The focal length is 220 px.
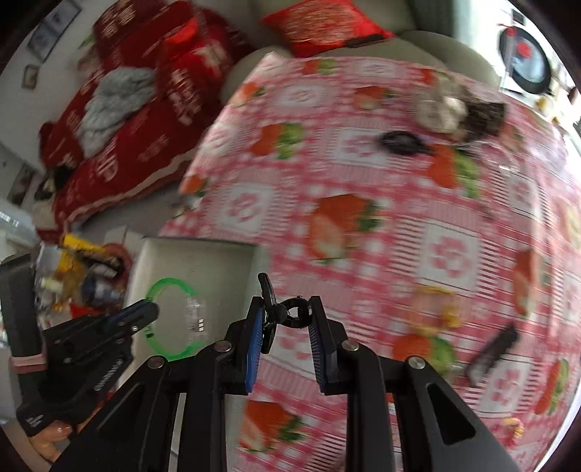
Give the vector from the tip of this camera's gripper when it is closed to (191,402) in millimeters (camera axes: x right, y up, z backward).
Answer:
(-26, -5, 84)

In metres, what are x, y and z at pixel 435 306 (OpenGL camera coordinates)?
(0.149, -0.058, -0.178)

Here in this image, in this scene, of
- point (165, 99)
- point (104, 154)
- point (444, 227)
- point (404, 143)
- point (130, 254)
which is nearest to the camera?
point (444, 227)

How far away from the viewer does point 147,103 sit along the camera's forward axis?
90.0 centimetres

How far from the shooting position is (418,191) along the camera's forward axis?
0.220m

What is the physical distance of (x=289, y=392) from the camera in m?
0.196

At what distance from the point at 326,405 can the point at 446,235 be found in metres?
0.215

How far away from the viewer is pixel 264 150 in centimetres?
31.4

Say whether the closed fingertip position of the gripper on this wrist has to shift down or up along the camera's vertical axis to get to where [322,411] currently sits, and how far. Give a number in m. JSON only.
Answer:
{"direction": "down", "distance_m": 0.129}

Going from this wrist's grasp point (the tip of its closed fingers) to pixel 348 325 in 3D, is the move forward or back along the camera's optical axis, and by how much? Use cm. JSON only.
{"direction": "forward", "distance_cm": 7.3}

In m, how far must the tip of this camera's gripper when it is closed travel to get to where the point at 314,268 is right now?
0.109

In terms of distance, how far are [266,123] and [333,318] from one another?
32.0 centimetres

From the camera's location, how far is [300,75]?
0.368 metres

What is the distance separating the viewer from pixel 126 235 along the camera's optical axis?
101.0 centimetres

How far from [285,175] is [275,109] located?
6.54 inches

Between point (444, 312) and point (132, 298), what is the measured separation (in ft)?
1.322

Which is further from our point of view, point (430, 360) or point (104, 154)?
point (104, 154)

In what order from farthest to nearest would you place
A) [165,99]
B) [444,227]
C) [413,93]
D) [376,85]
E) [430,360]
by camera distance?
[165,99] > [376,85] > [413,93] > [444,227] > [430,360]

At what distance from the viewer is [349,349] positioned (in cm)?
7.1

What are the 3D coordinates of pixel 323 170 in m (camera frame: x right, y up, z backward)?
(0.050, 0.098, -0.269)

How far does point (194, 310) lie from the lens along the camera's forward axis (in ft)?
0.833

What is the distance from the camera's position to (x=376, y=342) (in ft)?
0.616

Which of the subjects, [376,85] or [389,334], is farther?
[376,85]

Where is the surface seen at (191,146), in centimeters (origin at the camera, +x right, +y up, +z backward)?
(-44.6, 48.8, -93.2)

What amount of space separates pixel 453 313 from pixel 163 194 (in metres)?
1.450

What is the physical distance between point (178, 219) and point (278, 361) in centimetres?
26.2

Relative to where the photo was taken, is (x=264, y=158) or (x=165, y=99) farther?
(x=165, y=99)
